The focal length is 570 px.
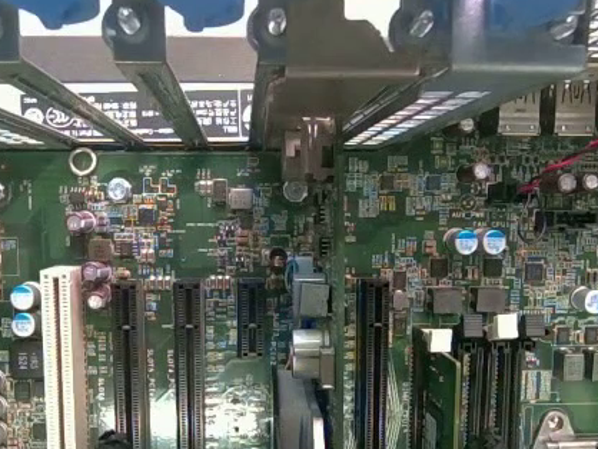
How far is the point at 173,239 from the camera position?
18.6 centimetres

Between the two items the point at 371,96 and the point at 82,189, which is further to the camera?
the point at 82,189

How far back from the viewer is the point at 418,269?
195 mm

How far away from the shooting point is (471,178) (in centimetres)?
18.7

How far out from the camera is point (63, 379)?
0.170 m

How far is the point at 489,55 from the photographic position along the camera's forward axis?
0.084 m

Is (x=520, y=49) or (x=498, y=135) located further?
(x=498, y=135)

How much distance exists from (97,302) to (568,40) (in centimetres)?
14.5

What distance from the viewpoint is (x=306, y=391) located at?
13.6 centimetres

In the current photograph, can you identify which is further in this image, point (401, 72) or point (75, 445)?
point (75, 445)

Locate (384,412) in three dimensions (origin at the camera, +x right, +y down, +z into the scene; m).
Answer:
(0.029, 0.065, 0.191)

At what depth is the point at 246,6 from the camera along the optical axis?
7.8cm

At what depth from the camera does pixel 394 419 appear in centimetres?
19.4

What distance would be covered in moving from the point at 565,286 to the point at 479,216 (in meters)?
0.040

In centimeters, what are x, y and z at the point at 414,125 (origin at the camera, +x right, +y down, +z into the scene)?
(2.7, -2.3, 13.7)

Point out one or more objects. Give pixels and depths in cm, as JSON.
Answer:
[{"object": "green motherboard", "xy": [195, 242], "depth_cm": 18.7}]

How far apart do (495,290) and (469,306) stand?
10 mm

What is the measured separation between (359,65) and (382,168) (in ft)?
0.363
